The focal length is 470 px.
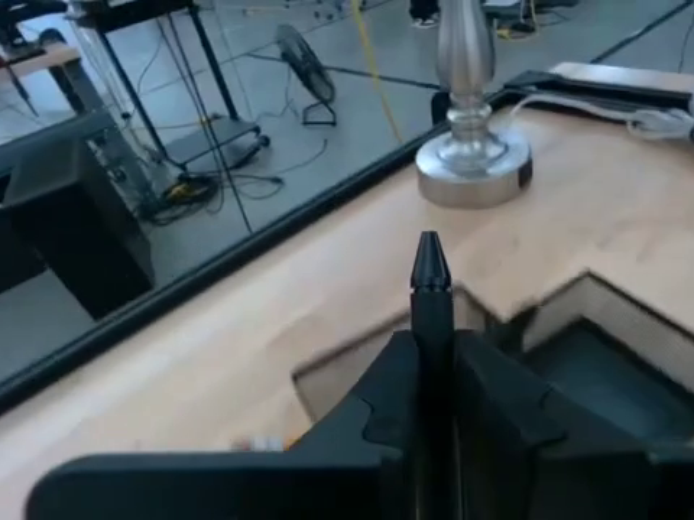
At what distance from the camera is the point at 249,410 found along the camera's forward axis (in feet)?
1.122

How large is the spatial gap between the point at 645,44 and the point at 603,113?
3.317 m

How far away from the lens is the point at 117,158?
2.536 metres

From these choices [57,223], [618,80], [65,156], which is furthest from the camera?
[65,156]

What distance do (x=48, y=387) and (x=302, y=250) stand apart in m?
0.248

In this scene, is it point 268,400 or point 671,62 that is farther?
point 671,62

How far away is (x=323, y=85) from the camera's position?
3.007 metres

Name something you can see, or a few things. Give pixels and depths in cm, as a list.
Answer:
- thin black pen (428,312): 10.6 cm

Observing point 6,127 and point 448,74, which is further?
point 6,127

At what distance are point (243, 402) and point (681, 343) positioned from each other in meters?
0.291

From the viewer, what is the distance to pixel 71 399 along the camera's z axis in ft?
1.286

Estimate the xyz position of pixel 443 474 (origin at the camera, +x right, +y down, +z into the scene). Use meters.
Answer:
(0.021, 0.047, 0.100)

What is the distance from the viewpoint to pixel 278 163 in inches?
106.93

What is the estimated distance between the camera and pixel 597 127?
0.549m

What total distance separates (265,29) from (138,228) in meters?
3.150

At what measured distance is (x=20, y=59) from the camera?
2.196 m

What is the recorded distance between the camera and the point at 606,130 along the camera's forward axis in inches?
21.31

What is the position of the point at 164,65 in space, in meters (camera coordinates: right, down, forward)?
(-1.328, -1.419, 3.527)
